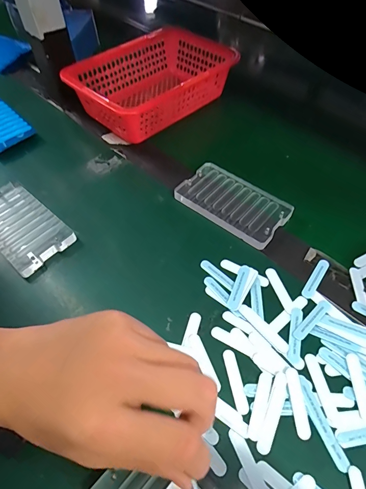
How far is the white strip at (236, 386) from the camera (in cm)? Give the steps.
Edges: (227, 350), (244, 415)
Real span: about 5.6 cm
Apparent span = sqrt((244 - 227)^2 + (415 - 350)^2) = 67 px
Focal length: about 330 px
Distance = focal length * real span / apparent span = 330 * 5.6 / 67 = 27.6 cm
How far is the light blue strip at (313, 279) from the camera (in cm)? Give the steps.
Edges: (325, 260), (305, 298)
Real span: about 4.3 cm
Apparent span = sqrt((325 - 305)^2 + (298 - 260)^2) = 43 px
Distance = focal length * real span / apparent span = 330 * 4.3 / 43 = 33.0 cm
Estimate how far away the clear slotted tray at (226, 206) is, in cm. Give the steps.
Edges: (179, 184), (271, 239)
Real span: about 12.4 cm
Apparent span = sqrt((271 - 179)^2 + (239 - 184)^2) = 107 px
Distance = focal length * real span / apparent span = 330 * 12.4 / 107 = 38.2 cm
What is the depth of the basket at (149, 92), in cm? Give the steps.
Edges: (87, 114), (238, 51)
Real span: about 23.9 cm
Apparent span = sqrt((238 - 87)^2 + (114 - 51)^2) = 164 px
Distance = focal length * real span / apparent span = 330 * 23.9 / 164 = 48.1 cm
